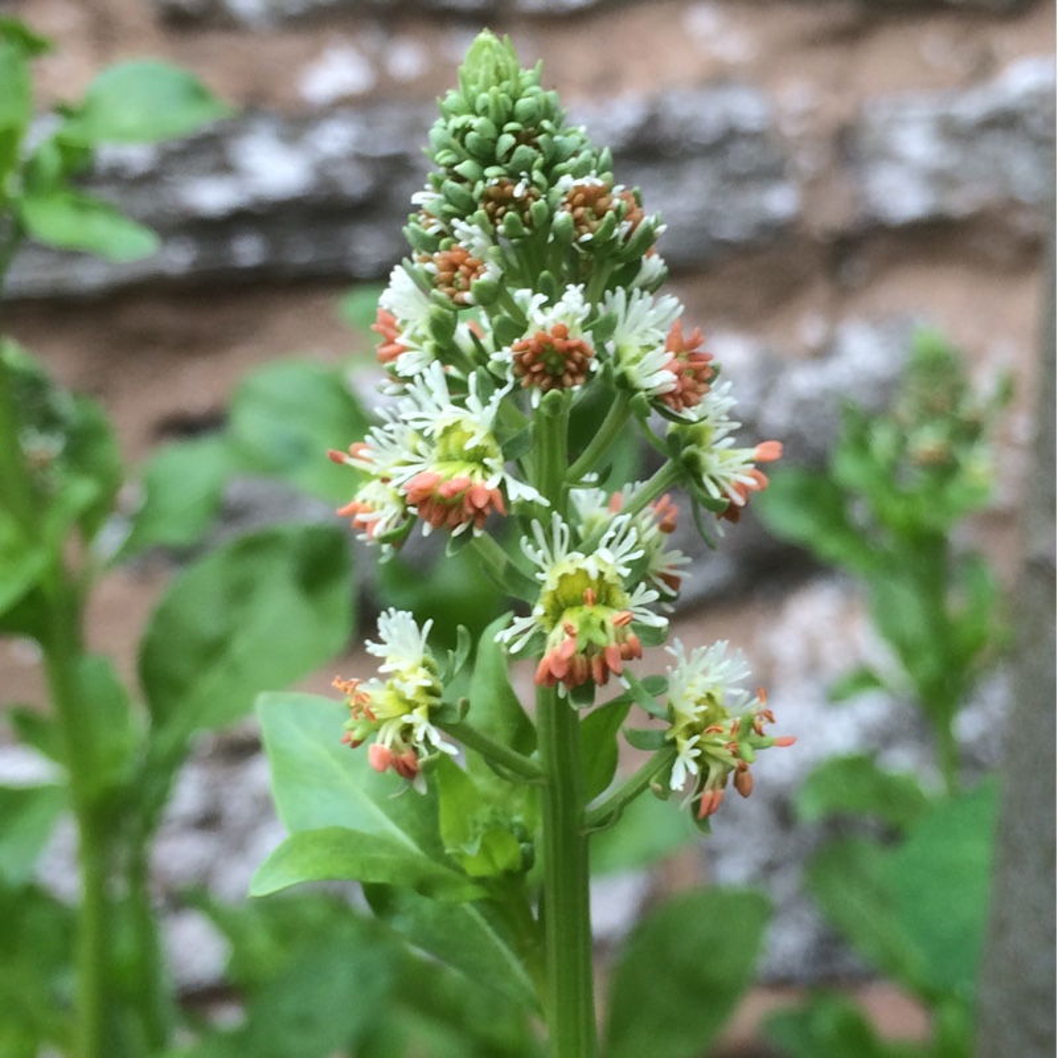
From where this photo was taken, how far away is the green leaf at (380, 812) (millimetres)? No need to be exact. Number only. 115
